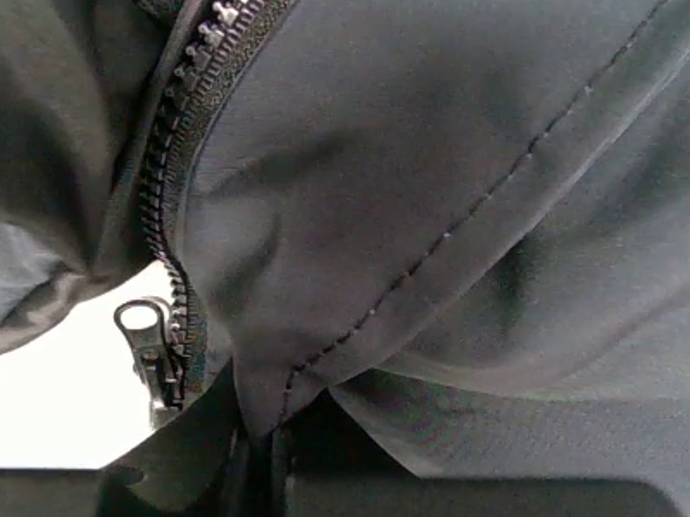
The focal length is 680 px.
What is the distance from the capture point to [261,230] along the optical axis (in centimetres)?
9.9

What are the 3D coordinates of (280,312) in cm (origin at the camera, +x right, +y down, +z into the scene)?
(-1.0, 0.8, 9.9)

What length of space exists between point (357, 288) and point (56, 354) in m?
0.080

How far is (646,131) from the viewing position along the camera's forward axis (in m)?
0.103

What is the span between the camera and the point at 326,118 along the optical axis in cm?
9.3

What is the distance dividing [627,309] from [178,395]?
87 mm

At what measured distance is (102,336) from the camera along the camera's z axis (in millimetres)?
140

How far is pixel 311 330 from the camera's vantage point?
0.099 m

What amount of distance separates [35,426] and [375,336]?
95 mm

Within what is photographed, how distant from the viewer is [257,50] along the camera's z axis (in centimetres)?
9.0

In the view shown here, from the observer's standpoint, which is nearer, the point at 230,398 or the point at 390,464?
the point at 390,464

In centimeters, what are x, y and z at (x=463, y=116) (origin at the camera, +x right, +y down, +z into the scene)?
(1.6, -1.9, 9.1)

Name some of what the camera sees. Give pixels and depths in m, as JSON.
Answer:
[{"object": "slider", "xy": [147, 347], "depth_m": 0.139}]

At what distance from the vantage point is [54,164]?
9.5 centimetres

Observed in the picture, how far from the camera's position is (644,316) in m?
0.119

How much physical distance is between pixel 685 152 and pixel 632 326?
32 millimetres
